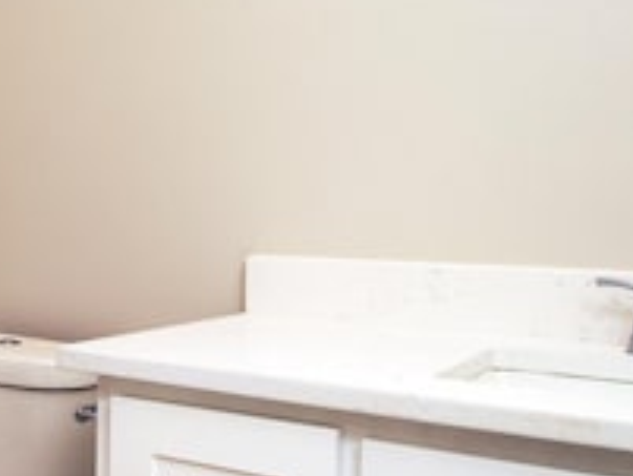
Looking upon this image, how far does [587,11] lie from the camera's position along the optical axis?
139 cm

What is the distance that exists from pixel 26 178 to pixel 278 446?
97 centimetres

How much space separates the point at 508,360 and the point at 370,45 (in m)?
0.52

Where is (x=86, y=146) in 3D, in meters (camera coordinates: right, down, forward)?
(-0.43, -0.17, 1.67)

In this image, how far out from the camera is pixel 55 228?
1.71 m

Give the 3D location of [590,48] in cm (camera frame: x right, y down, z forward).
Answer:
(35, -26, 139)

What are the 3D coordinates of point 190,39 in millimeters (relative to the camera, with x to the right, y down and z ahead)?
(-224, -350, 1592)

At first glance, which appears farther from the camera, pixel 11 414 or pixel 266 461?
pixel 11 414

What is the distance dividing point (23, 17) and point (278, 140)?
0.61 metres

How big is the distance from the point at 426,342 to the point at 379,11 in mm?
517

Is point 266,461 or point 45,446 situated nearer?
point 266,461

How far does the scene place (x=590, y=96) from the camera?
1394 mm

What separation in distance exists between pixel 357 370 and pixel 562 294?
1.45ft

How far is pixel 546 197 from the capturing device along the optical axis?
1.41 m

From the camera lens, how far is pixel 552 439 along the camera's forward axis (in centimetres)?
90

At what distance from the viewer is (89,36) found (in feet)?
5.47

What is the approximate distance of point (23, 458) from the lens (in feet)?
4.85

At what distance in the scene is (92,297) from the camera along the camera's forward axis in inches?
66.2

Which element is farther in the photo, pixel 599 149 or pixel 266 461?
pixel 599 149

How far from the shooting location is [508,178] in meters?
1.43

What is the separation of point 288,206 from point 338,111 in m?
0.17
